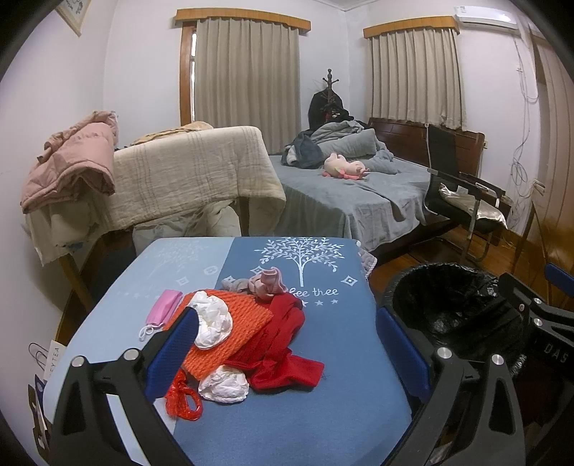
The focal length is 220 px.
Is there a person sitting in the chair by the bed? No, nobody is sitting in the chair.
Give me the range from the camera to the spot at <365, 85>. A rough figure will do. 2573 millimetres
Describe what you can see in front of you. Dark gripper arms with blue parts reach over a blue-topped table holding a pile of red, orange, white and pink cloth-like items, with a large black container to the right and a bed, a chair and curtained windows behind.
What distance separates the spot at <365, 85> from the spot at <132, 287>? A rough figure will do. 3685 millimetres
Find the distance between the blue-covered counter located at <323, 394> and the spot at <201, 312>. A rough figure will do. 186 millimetres
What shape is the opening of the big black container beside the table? The container's opening is round.
